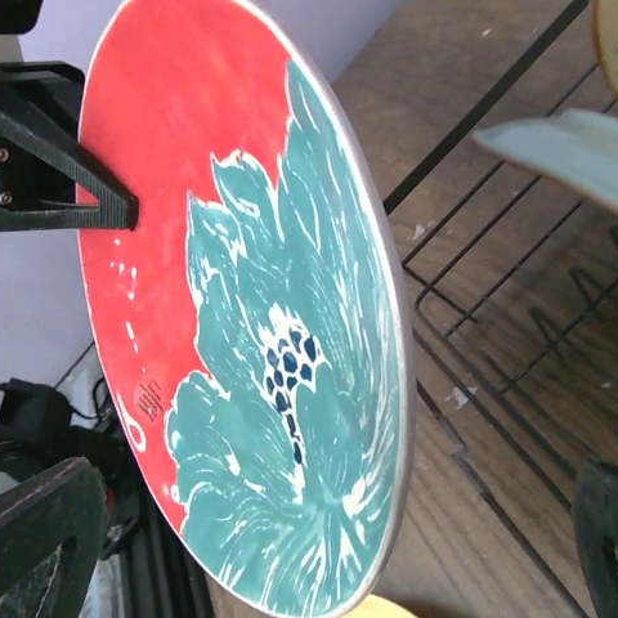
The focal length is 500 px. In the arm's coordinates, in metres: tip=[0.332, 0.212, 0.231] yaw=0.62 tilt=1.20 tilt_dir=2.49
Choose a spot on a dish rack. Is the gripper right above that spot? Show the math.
Dish rack: pixel (589, 331)
Where the gripper would land: (395, 515)
Error right in the image ~ 0.031 m
Error up in the image ~ 0.145 m
Image right, in the arm's axes = (cos(yaw), sin(yaw)) = (cos(0.62), sin(0.62)) = (0.814, 0.581)
Image up, in the arm's axes = (-sin(yaw), cos(yaw)) = (-0.581, 0.814)
Move = error right * image right + error up * image up = 0.031 * (0.814, 0.581) + 0.145 * (-0.581, 0.814) = (-0.059, 0.136) m
Goal = tip + move = (0.332, 0.212) + (-0.059, 0.136) = (0.273, 0.348) m
Length of the move = sqrt((-0.059)**2 + 0.136**2) = 0.148 m
Lined up (within 0.02 m)? 0.148 >= 0.02, so no
